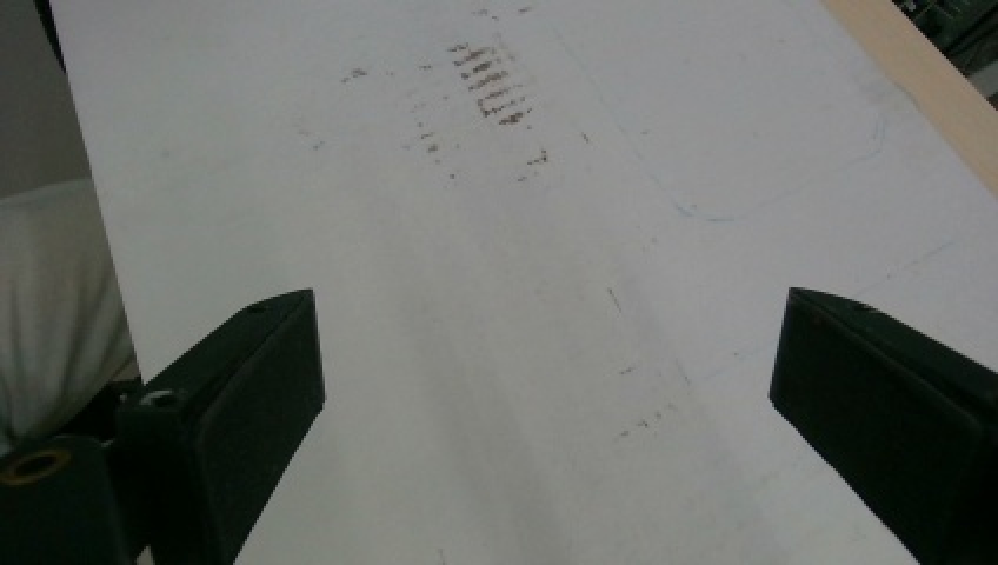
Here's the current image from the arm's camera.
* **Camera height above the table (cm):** 26.4
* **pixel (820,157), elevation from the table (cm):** 0.0
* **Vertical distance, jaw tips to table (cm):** 15.8
